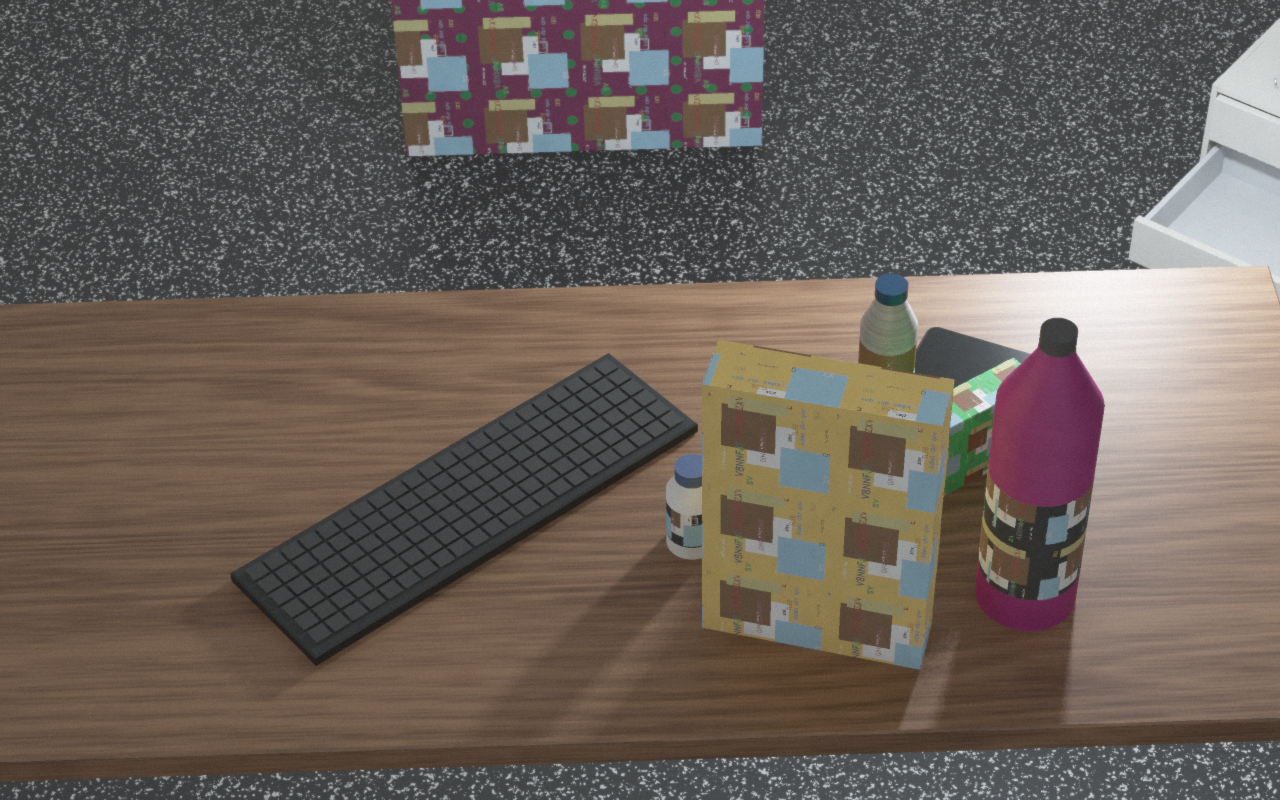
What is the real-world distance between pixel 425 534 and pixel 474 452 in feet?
0.364

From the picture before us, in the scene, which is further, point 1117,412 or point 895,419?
point 1117,412

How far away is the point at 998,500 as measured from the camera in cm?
213.6

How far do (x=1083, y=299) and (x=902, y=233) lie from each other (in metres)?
1.483

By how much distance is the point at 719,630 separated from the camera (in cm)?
222.4

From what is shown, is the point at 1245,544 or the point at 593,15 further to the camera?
the point at 593,15

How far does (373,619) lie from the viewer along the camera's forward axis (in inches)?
87.54

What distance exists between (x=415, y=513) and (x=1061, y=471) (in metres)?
0.589

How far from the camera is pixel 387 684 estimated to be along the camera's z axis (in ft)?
7.180

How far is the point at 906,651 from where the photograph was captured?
2.178 m

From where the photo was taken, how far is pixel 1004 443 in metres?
2.091

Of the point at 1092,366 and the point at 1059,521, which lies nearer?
the point at 1059,521

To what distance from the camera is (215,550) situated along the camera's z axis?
2.304m

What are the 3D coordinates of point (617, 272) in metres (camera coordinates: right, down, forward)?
(-0.035, -0.196, 3.947)

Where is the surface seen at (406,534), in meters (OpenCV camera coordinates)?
(-0.208, 0.120, 2.291)

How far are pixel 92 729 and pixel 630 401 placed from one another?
1.917ft

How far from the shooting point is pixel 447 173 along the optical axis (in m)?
4.128
